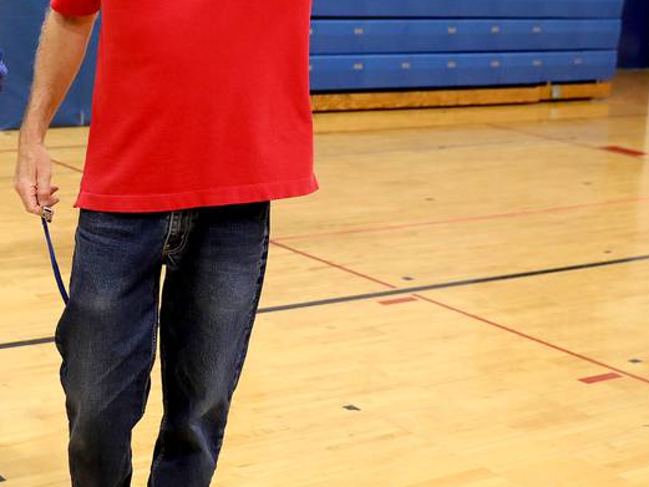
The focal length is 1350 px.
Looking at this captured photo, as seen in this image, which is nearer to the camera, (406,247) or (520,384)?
(520,384)

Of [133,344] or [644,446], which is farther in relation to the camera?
[644,446]

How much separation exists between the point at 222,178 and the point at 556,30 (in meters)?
8.41

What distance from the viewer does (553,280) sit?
5409 mm

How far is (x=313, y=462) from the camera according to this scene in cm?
344

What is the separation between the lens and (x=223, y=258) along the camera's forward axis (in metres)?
2.36

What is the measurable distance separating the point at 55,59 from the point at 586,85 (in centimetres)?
872

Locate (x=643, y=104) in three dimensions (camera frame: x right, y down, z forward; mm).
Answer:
(2431, -1091, 10799)

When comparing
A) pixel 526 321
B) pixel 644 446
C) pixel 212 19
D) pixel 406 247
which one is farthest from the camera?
pixel 406 247

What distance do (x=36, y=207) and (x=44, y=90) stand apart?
224 mm

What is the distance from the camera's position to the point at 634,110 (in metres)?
10.4

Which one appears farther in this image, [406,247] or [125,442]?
[406,247]

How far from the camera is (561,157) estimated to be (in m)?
8.12

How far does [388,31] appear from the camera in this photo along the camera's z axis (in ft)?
30.1

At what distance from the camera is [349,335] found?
447 centimetres

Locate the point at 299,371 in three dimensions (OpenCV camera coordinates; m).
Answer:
(-0.08, 0.38, 4.08)

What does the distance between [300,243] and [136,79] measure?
3.34 metres

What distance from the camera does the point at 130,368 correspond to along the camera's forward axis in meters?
2.40

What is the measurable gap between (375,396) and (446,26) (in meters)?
5.98

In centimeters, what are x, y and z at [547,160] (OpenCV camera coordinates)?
(127, -49, 801)

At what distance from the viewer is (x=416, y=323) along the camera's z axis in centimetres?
468

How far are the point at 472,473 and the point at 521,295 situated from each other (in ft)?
5.72

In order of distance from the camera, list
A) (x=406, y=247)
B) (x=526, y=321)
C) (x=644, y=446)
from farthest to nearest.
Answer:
(x=406, y=247)
(x=526, y=321)
(x=644, y=446)
